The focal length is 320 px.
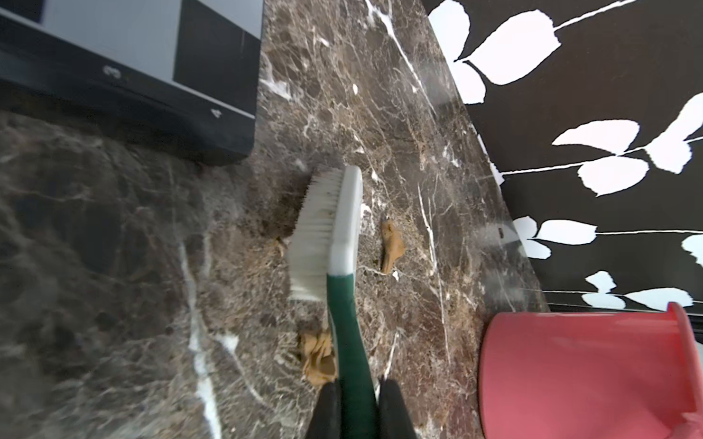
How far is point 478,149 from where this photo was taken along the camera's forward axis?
431 millimetres

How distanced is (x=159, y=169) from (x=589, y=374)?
1.232 ft

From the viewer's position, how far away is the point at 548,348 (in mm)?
335

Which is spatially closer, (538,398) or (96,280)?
(96,280)

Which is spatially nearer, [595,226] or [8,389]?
[8,389]

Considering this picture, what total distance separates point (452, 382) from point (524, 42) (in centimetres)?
35.8

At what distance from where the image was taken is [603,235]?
22.27 inches

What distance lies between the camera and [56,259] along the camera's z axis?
0.333 ft

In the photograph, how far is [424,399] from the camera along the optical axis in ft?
0.888

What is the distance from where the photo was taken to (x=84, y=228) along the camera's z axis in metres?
0.107

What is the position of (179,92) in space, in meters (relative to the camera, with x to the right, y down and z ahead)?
(-0.057, -0.040, 0.106)

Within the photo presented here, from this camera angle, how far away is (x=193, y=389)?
13.1cm

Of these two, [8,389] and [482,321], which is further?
[482,321]

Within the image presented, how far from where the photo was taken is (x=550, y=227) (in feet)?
1.939

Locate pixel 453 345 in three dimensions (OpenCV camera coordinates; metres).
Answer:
(0.103, 0.119, 0.325)

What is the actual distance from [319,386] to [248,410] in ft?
0.147

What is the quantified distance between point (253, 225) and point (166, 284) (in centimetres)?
4.5
